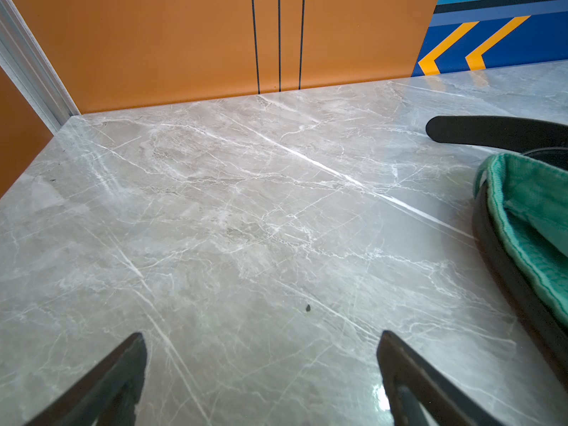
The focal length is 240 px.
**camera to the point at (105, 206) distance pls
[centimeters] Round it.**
23 centimeters.

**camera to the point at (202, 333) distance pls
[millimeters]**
160 millimeters.

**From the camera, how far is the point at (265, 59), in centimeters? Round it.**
39 centimeters.

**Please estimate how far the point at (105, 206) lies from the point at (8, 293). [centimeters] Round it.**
10 centimeters.

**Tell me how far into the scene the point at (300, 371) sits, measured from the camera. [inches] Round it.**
6 inches.

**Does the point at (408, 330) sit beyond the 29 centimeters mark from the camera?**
Nope.

